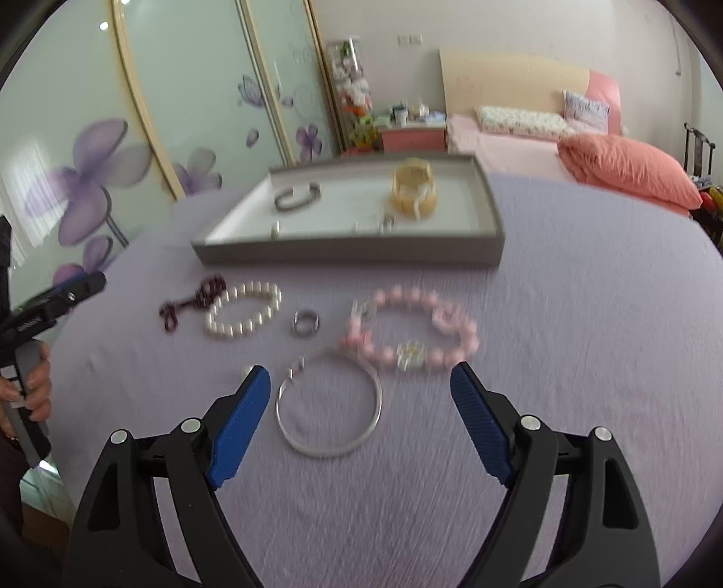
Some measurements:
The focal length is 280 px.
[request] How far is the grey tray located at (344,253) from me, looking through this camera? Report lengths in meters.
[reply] ~0.231 m
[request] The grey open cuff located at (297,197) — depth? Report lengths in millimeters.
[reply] ~372 mm
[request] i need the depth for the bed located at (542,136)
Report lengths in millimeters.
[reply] ~1216 mm
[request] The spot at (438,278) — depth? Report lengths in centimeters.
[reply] ~22.0 cm
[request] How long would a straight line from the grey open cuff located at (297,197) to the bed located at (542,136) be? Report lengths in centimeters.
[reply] ~167.1 cm
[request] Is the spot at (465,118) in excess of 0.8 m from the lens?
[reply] yes
